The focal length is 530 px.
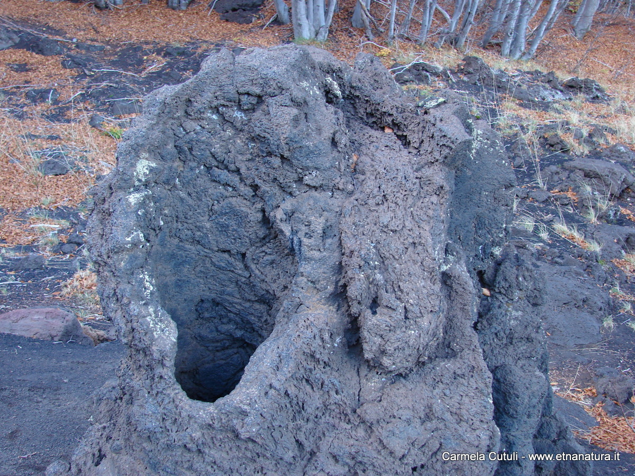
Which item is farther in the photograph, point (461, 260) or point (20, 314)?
point (20, 314)

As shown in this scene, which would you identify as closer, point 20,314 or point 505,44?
point 20,314

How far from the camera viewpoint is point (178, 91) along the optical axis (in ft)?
6.74

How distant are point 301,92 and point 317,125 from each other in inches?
5.6

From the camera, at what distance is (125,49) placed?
1026cm

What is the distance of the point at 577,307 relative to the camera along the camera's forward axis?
16.6 feet

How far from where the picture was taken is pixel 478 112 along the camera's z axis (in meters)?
7.64

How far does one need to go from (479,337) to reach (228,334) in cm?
111

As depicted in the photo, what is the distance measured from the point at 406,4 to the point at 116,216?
14.1 m

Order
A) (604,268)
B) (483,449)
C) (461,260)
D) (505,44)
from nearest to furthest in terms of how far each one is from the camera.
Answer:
1. (483,449)
2. (461,260)
3. (604,268)
4. (505,44)

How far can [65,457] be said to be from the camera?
8.08 ft

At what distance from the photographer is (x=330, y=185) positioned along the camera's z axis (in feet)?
6.84

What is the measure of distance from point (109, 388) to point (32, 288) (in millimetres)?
3440

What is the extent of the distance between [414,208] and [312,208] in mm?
390

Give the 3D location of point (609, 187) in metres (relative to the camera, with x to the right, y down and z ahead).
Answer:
(3.87, -0.67, 6.99)

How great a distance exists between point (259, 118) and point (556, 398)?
3055mm

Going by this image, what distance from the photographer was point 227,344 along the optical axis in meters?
2.46

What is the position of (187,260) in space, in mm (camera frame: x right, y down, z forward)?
(-544, 94, 2197)

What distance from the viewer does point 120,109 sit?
26.8 ft

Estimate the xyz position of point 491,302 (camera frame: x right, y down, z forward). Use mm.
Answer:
(766, 283, 2318)

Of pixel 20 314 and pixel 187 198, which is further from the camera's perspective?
pixel 20 314

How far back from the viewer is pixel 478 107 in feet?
29.0

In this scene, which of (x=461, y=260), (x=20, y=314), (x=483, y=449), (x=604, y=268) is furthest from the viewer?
(x=604, y=268)
